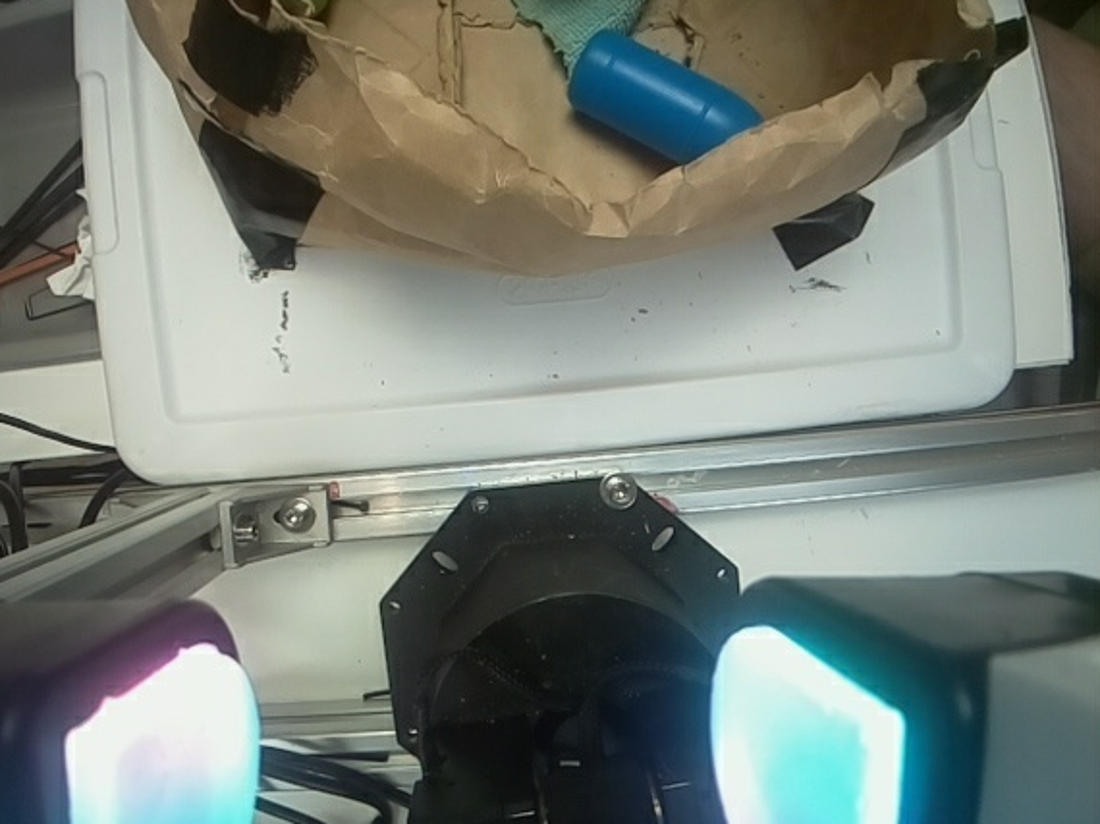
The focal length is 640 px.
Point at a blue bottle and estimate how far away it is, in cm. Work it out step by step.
Location: (628, 87)
Edge pixels: (643, 142), (682, 65)
Apparent span = √((682 - 643)² + (142 - 65)²) = 86 px
True span ≈ 3.3 cm
Distance = focal length × true span / apparent span = 640 × 3.3 / 86 = 24.6 cm
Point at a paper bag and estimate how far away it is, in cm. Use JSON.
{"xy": [811, 22], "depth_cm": 26.3}
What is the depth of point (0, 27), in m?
0.30
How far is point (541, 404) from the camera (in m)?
0.29
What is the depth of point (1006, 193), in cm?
28.1
